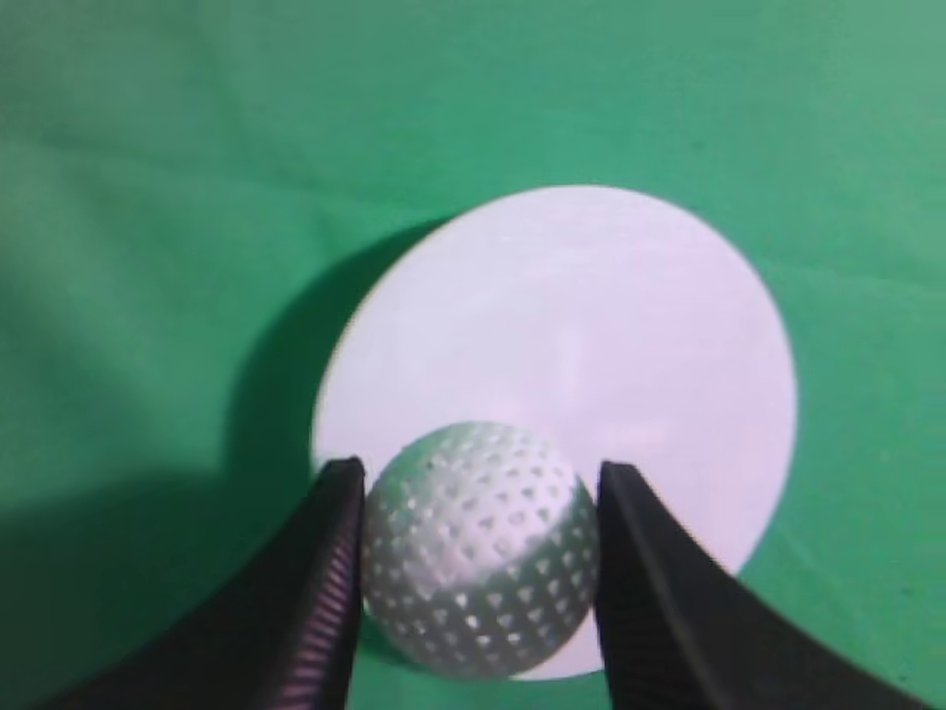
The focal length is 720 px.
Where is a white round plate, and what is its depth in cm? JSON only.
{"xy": [586, 317], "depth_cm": 17.1}
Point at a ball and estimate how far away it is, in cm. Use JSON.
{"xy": [481, 555], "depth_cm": 10.0}
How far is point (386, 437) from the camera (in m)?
0.167
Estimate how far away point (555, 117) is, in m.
0.177
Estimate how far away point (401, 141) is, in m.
0.176
